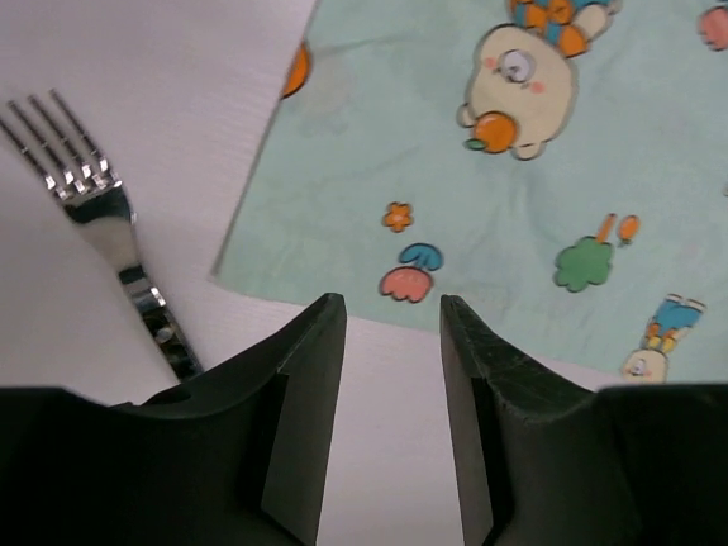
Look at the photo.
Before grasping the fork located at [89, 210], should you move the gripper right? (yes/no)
No
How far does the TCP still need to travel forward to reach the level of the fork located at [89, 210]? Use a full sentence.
The approach depth from the fingertips to the fork located at [89, 210] is about 0.059m.
